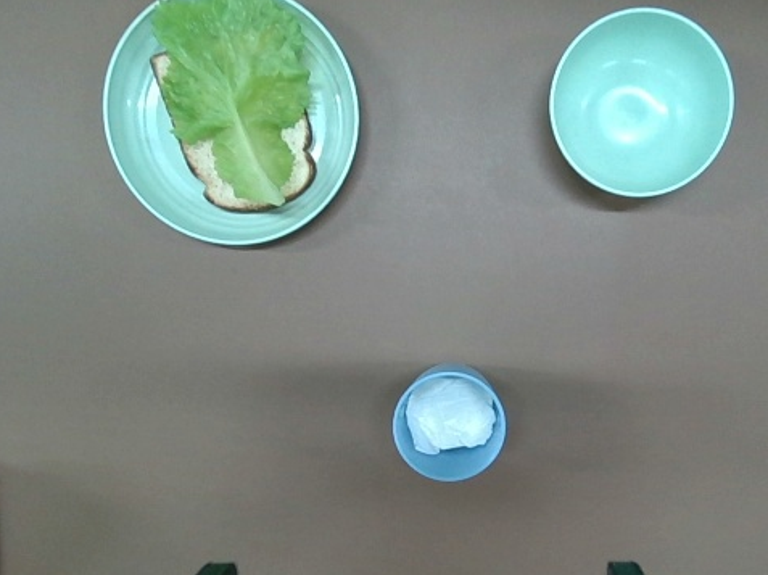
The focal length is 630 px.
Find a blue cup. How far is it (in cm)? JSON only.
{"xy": [453, 463], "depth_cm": 47.3}
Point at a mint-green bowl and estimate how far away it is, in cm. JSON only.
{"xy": [643, 87], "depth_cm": 48.9}
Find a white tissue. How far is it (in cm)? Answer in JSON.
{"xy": [450, 413], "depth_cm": 48.0}
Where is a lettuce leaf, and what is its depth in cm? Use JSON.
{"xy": [235, 84], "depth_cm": 46.9}
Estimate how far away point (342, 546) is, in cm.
55.6
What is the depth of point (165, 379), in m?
0.54
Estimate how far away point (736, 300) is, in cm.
52.6
